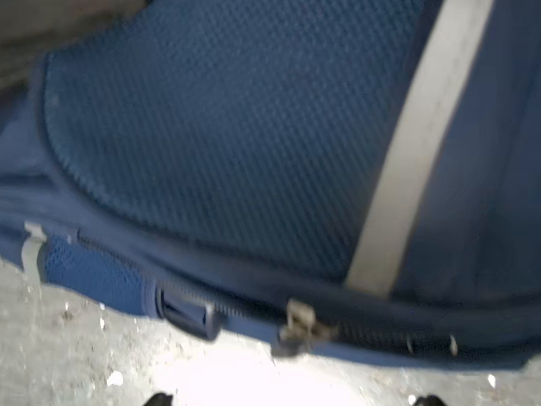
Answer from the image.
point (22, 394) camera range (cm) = 27
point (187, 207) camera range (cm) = 9
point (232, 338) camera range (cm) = 23
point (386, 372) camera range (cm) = 21
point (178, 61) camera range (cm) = 10
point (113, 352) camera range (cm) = 25
